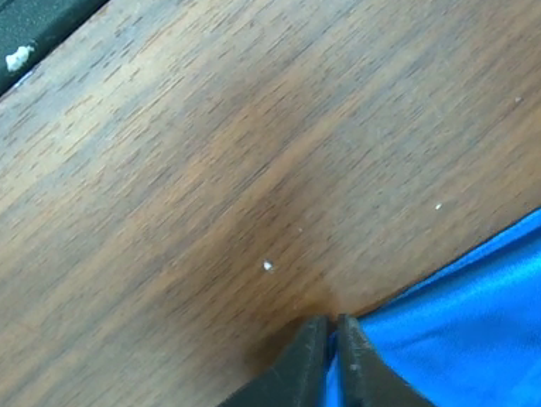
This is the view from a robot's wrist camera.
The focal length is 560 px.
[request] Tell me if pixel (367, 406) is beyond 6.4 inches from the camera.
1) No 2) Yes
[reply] 1)
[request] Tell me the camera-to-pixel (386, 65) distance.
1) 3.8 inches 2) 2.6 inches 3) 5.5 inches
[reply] 3)
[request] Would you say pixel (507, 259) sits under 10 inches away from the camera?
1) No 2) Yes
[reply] 2)
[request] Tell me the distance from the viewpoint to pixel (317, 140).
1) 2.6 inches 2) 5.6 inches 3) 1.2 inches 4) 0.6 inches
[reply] 2)
